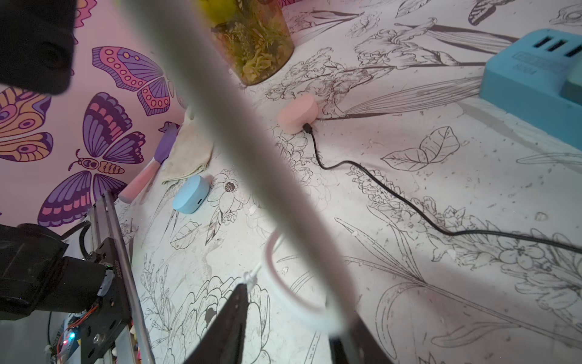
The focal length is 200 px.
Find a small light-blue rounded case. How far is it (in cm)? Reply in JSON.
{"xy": [188, 199], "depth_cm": 30.1}
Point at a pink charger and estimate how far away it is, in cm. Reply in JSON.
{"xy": [300, 112], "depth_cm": 27.8}
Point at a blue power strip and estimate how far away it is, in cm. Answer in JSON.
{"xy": [526, 72], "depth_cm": 15.6}
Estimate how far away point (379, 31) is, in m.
0.328
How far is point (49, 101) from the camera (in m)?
0.432
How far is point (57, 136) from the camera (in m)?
0.455
